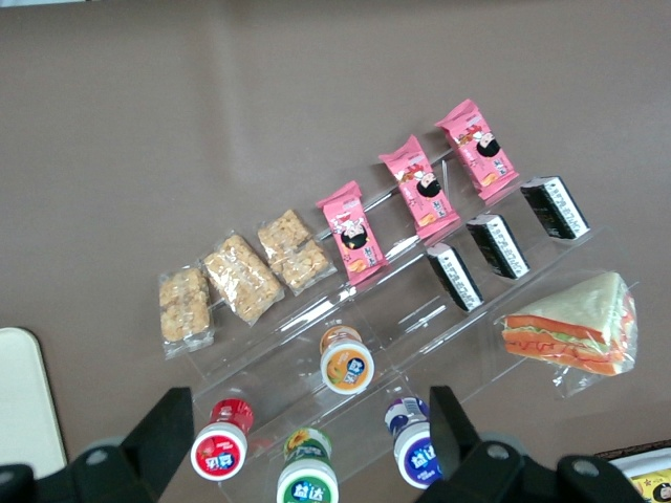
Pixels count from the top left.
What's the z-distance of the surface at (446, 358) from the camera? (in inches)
23.4 inches.
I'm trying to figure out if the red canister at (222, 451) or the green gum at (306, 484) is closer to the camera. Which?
The green gum.
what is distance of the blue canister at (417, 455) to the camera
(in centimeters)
36.1 centimeters.
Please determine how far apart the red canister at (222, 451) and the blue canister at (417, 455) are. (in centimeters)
19.8 centimeters.
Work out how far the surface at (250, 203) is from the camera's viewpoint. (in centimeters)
56.4 centimeters.
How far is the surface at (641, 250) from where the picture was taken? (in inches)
23.7 inches.
